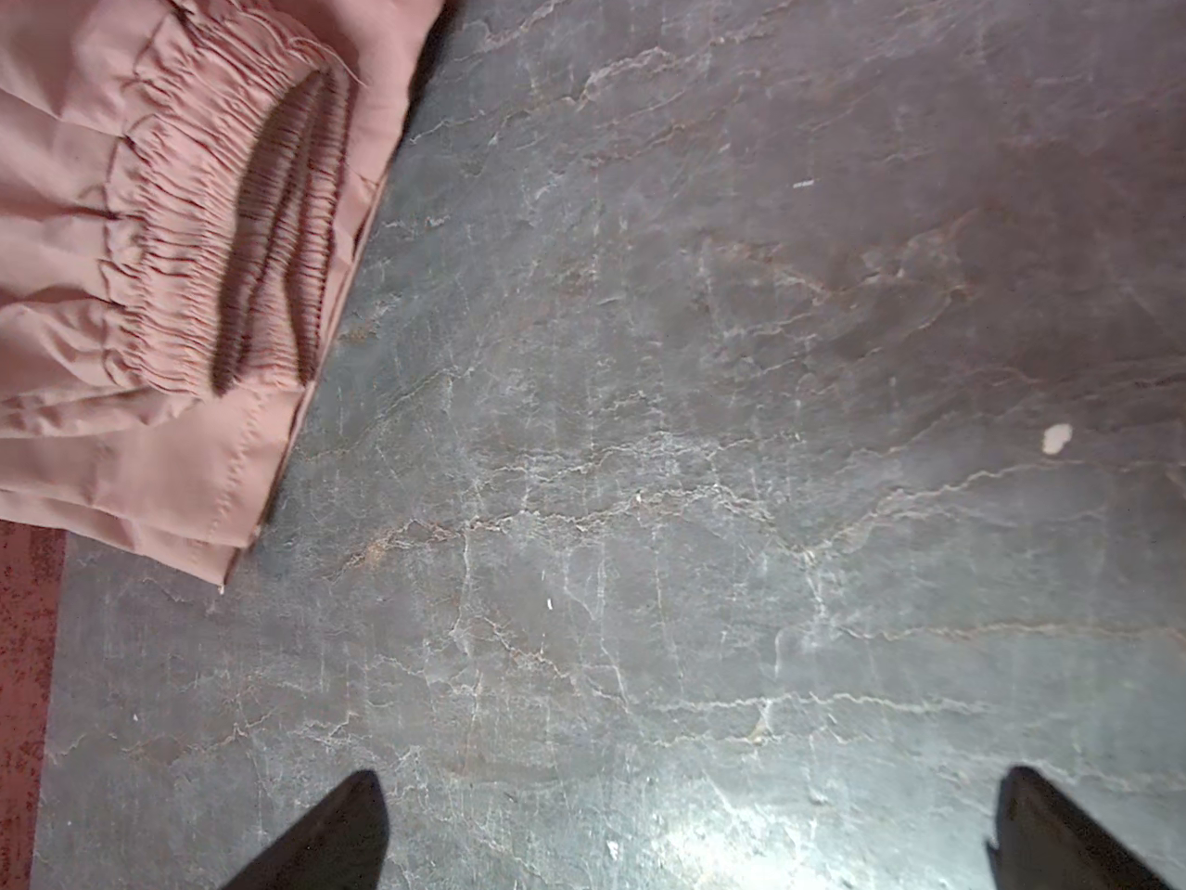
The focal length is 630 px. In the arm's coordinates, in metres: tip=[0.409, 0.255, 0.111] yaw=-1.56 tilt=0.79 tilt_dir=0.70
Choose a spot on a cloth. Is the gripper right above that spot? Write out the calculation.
Cloth: pixel (108, 102)
Going straight down, the gripper lands at: (858, 685)
Offset right in the image: about -0.265 m
Offset up in the image: about 0.202 m
Image right, in the arm's axes = (cos(yaw), sin(yaw)) = (cos(-1.56), sin(-1.56)) = (0.011, -1.000)
Image up, in the arm's axes = (-sin(yaw), cos(yaw)) = (1.000, 0.011)
Move = offset right * image right + offset up * image up = -0.265 * (0.011, -1.000) + 0.202 * (1.000, 0.011) = (0.199, 0.267) m
Target = tip + move = (0.409, 0.255) + (0.199, 0.267) = (0.608, 0.522) m
Length of the move = sqrt(0.199^2 + 0.267^2) = 0.333 m
Lined up (within 0.02 m)? 0.333 >= 0.02, so no
